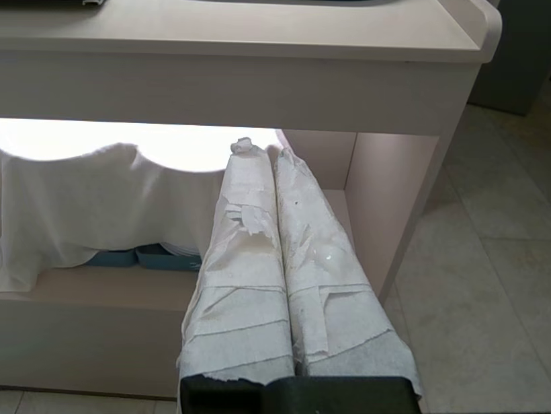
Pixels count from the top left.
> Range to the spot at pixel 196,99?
about 18.9 in
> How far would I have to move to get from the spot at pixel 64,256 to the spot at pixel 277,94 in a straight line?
about 21.0 in
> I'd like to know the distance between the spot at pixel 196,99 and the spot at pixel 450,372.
about 39.7 in
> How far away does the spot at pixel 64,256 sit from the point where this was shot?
about 30.4 in
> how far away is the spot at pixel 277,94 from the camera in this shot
about 18.8 in
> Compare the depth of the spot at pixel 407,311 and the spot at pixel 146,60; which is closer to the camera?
the spot at pixel 146,60
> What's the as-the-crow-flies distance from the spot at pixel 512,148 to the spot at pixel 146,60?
about 68.6 in
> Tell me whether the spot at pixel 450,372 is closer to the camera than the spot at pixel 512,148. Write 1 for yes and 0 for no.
1
